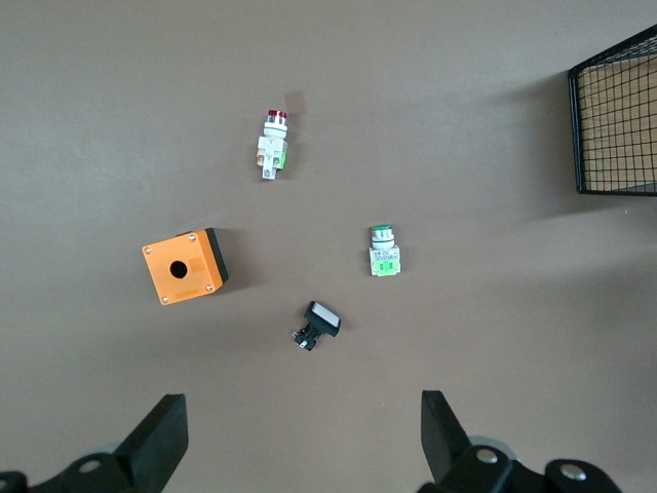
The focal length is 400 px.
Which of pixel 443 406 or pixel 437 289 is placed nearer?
pixel 443 406

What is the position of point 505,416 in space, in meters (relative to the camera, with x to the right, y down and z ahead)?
(0.253, 0.241, 0.574)

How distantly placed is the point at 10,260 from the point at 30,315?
0.08m

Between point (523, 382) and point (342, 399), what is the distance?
0.26 m

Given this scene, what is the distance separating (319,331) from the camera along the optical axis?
534mm

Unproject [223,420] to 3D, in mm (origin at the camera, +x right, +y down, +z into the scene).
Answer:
(-160, 251, 586)

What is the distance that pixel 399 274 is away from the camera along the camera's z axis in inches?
21.36

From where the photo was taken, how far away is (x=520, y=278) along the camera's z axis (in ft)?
1.77

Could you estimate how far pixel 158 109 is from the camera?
51.2 cm

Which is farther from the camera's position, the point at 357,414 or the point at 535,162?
the point at 357,414

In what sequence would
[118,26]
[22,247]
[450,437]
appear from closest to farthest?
1. [450,437]
2. [118,26]
3. [22,247]

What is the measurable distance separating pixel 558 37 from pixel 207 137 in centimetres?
45.8

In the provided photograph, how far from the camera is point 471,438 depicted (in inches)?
22.92

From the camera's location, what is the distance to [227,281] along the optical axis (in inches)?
21.61

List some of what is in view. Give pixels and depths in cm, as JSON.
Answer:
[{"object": "green-capped switch", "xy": [383, 250], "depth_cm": 51.1}, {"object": "small black switch", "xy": [316, 325], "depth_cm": 51.8}, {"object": "red button", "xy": [273, 143], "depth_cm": 48.4}]

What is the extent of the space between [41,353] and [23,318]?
0.06 m

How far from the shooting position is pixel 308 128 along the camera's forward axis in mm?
513

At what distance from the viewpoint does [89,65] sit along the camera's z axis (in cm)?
50.5
